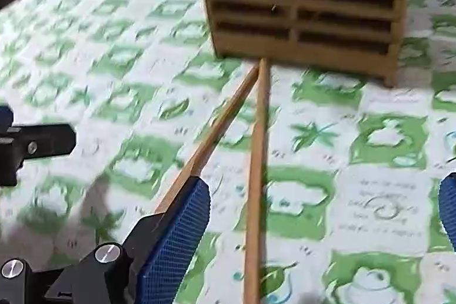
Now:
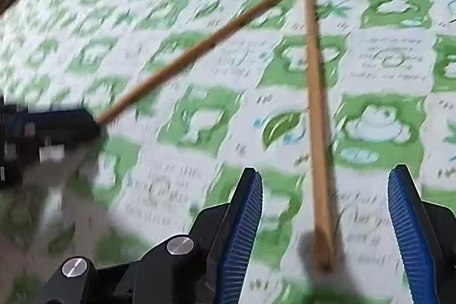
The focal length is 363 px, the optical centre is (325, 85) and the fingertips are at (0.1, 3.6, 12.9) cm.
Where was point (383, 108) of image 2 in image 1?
[376, 270]
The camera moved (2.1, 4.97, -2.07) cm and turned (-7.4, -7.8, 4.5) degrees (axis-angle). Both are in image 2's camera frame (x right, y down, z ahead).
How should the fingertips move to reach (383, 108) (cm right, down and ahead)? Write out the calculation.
In image 1: (376, 270)
Lens distortion: too large to triangulate
Estimated depth ≈ 17.1 cm
Right of the camera = (x - centre x) * depth / focal length = (383 - 325) * 17.1 / 363 = 2.7 cm
Down from the camera = (y - centre y) * depth / focal length = (108 - 85) * 17.1 / 363 = 1.1 cm
Offset = (right, down, depth) - fingertips = (2.7, 1.1, 17.1) - (0.1, 3.6, 12.9) = (2.6, -2.5, 4.2) cm
Would closing now pinch that exact spot? no
